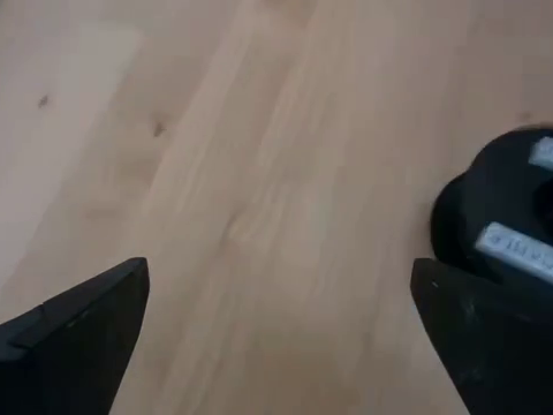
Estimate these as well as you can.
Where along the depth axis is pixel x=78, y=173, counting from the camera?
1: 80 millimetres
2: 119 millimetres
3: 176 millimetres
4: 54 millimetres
3
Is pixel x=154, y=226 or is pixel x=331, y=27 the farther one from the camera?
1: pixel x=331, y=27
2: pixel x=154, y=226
1
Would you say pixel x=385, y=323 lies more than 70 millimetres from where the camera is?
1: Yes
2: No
1
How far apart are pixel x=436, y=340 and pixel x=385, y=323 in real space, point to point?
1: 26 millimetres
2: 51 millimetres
2
